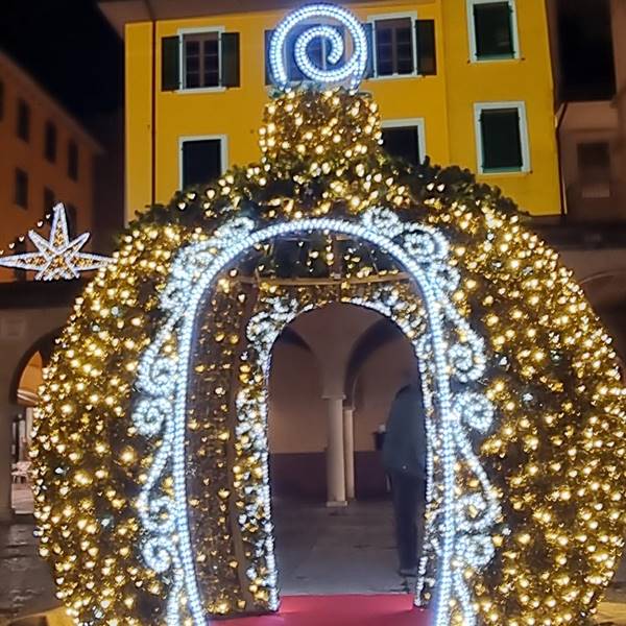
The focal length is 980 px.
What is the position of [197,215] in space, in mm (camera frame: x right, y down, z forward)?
(-565, -478, 4812)

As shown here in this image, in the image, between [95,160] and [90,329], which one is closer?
[90,329]

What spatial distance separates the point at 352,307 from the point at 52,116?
1708 cm

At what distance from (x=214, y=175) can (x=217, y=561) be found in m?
13.7

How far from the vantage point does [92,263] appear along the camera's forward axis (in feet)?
54.6

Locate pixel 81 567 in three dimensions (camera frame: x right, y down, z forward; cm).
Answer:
(-106, 116, 448)

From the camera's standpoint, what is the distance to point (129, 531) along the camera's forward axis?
4.43 meters

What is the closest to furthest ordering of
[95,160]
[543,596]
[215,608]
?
[543,596], [215,608], [95,160]

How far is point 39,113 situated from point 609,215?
17662 mm

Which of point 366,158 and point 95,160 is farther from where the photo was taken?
point 95,160

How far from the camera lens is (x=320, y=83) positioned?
5.46m

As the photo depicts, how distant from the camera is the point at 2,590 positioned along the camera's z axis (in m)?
8.27

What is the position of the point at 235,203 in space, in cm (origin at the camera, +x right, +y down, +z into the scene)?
(-37, -53, 473)

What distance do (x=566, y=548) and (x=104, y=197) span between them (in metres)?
29.3

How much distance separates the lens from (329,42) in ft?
18.8

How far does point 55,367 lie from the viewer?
187 inches

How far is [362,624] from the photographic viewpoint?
576 centimetres

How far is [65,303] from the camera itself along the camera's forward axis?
15.1 metres

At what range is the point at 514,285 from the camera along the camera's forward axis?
15.2ft

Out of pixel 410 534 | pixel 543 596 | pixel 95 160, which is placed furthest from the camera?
pixel 95 160

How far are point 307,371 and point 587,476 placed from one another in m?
14.5

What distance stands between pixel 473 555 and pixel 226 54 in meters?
16.2
